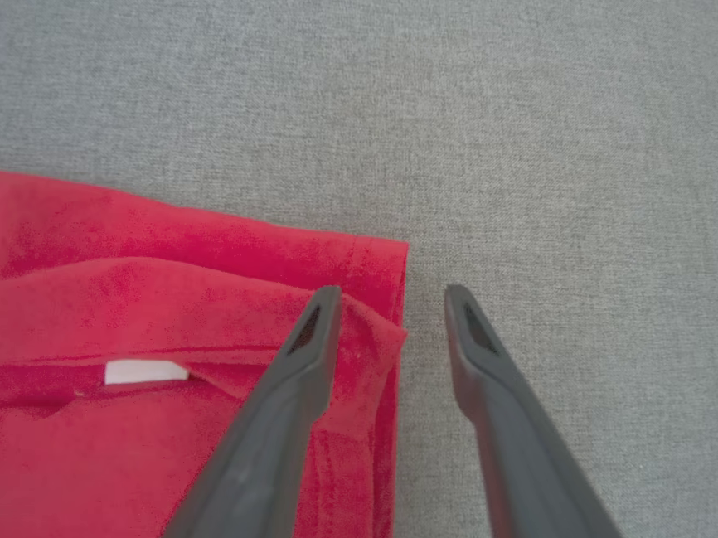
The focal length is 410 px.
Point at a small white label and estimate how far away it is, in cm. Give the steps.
Location: (144, 371)
Endpoints: (105, 373), (183, 367)
Span in pixels = √((183 − 105)² + (373 − 367)²) = 78 px
Real span ≈ 2.5 cm
Depth = focal length × real span / span in pixels = 410 × 2.5 / 78 = 13.1 cm
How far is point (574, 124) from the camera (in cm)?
17.5
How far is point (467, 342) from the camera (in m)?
0.086
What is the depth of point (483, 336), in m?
0.089
